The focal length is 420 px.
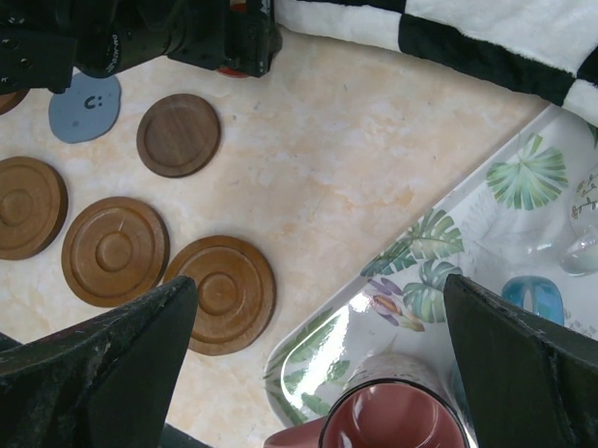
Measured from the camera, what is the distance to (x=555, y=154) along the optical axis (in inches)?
13.95

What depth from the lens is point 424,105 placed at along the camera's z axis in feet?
1.29

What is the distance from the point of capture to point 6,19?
0.21m

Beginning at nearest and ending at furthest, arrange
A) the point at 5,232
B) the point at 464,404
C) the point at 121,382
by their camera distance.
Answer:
the point at 121,382 → the point at 464,404 → the point at 5,232

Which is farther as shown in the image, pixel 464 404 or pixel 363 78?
pixel 363 78

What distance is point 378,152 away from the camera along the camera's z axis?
393mm

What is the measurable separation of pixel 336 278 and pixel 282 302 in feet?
0.18

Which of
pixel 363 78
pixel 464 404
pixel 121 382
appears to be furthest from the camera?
pixel 363 78

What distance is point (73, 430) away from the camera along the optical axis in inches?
3.16

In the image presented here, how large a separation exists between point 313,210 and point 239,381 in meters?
0.17

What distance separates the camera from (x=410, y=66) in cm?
40.2

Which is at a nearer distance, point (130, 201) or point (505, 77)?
point (505, 77)

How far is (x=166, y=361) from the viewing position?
123 millimetres

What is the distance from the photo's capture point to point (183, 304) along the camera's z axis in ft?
0.45

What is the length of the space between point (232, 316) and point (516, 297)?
0.785 feet

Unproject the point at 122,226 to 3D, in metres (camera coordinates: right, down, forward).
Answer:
(-0.173, 0.002, 0.424)

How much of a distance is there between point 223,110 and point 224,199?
94 mm

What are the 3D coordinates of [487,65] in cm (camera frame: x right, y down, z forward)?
(15.3, -12.9, 32.7)

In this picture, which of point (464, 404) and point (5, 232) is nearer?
point (464, 404)

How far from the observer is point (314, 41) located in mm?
427

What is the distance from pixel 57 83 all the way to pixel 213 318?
0.23 metres

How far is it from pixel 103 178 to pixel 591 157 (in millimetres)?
471

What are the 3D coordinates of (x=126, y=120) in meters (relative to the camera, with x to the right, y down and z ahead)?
(-0.182, -0.110, 0.455)
